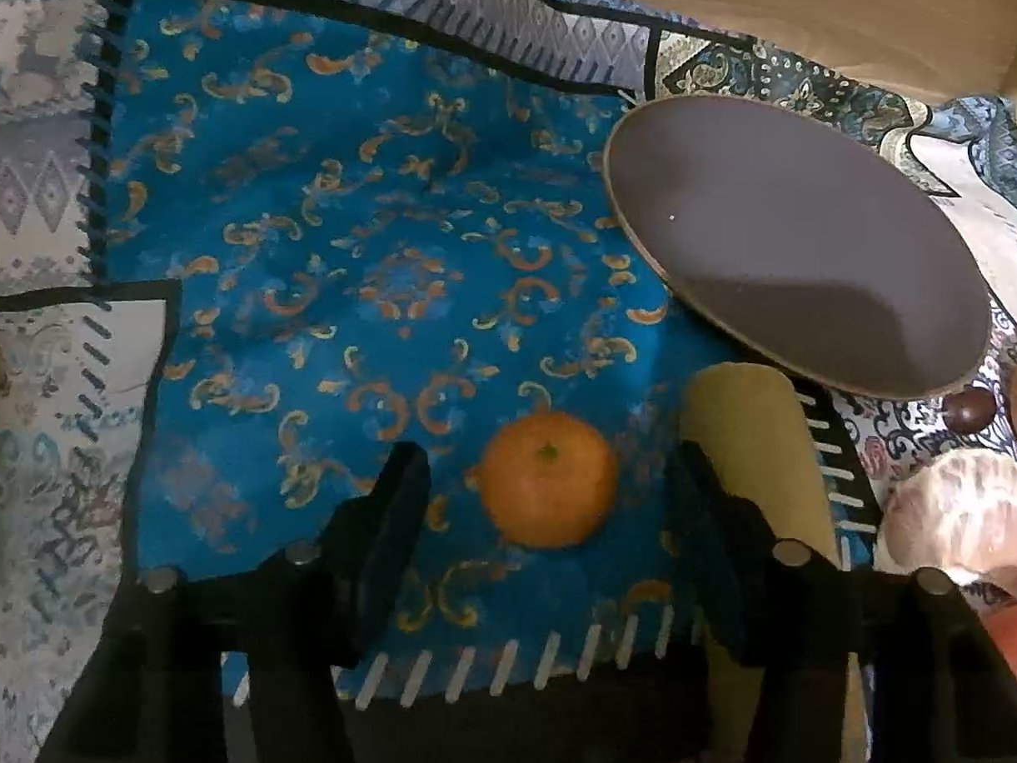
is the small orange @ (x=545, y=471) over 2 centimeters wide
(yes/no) Yes
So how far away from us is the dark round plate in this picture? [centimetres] 20.3
